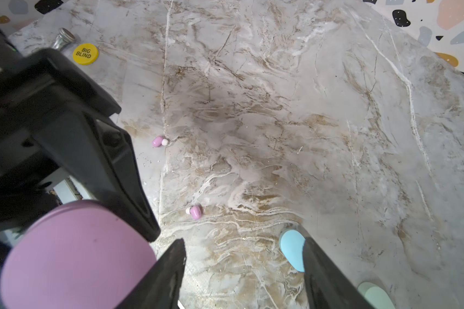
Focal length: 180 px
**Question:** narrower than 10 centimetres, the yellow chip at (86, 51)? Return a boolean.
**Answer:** true

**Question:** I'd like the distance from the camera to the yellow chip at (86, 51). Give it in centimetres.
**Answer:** about 39.6 centimetres

